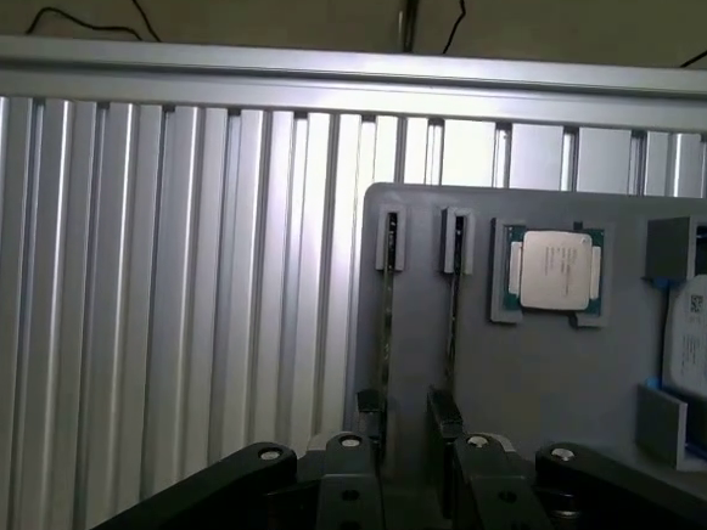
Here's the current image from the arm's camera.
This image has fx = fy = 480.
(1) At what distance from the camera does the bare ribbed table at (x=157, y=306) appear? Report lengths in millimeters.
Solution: roughly 288 mm
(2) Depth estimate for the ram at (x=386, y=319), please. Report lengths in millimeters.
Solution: roughly 265 mm
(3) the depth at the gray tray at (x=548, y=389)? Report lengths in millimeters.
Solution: roughly 269 mm
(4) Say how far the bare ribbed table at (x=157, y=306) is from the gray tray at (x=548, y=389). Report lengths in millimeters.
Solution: roughly 233 mm
